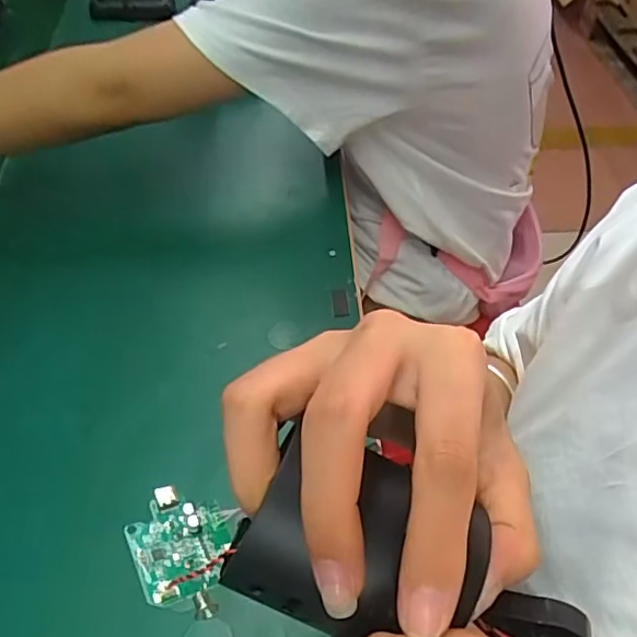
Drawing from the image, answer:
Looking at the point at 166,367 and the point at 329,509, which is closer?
the point at 329,509

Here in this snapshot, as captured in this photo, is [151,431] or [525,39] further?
[525,39]

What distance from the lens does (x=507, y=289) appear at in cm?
84.3

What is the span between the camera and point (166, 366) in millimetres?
509

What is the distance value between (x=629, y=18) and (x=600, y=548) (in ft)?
9.190

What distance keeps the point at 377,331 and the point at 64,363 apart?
1.328 feet

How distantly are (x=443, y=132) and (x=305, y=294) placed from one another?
254 millimetres

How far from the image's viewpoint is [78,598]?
375mm

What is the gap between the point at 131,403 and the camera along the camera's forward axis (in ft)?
1.568

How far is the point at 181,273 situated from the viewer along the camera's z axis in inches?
24.04

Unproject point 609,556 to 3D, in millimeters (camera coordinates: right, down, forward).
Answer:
(115, 94, 227)

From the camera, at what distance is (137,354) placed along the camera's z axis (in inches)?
20.53

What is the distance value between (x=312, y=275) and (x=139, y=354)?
168 millimetres

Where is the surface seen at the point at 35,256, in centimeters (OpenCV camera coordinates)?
(-26.1, -5.5, 59.0)

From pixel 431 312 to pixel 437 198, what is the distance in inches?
5.91

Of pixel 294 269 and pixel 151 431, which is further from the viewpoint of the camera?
pixel 294 269

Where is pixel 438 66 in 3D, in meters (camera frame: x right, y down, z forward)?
(0.115, -0.239, 0.599)

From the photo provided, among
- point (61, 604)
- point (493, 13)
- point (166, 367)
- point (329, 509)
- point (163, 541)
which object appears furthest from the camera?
point (493, 13)

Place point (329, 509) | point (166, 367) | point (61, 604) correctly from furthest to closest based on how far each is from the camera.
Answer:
point (166, 367), point (61, 604), point (329, 509)

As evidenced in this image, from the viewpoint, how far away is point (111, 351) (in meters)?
0.523

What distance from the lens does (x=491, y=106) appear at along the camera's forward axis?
0.658 metres

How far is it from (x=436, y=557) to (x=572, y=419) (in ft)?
0.487

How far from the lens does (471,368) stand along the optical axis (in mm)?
168
